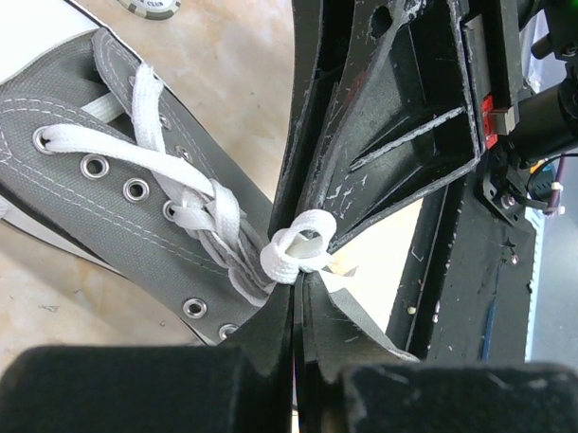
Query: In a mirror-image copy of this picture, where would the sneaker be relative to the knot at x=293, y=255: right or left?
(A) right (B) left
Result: (A) right
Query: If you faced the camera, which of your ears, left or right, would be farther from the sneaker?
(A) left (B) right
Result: (A) left
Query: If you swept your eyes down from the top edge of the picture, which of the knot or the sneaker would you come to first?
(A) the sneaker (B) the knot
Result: (A) the sneaker
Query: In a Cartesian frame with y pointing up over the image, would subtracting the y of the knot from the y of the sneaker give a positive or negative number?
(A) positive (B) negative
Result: (A) positive
